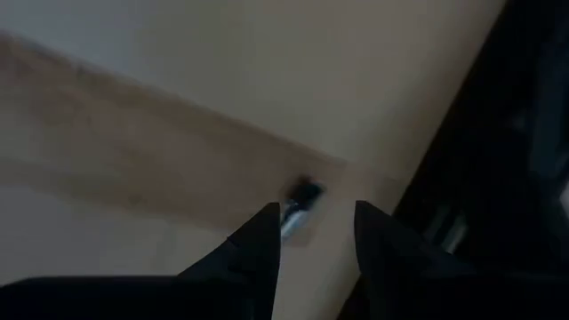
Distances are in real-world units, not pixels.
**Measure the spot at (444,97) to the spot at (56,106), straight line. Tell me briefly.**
Close to 14.2 centimetres.

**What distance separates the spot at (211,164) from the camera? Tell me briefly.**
Maybe 10.7 centimetres.

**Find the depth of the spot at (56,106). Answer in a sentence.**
The camera is 8.8 centimetres from the spot at (56,106).

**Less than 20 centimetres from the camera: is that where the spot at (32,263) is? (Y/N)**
Y.

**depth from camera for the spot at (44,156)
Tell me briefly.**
Looks like 9.2 centimetres.

